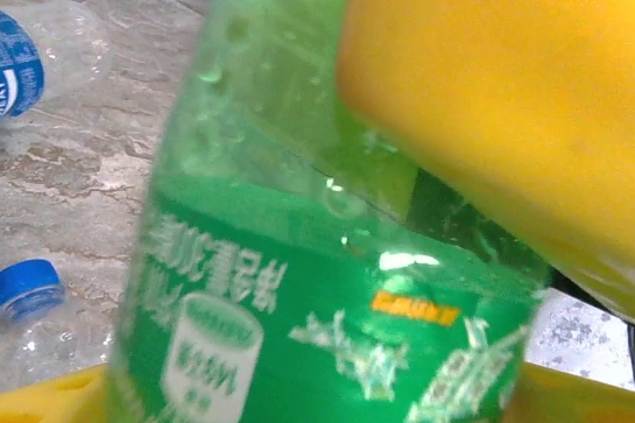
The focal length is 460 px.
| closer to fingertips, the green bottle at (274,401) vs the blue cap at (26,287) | The green bottle |
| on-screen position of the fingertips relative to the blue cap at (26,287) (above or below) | Below |
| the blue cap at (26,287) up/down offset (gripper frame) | 58 mm down |
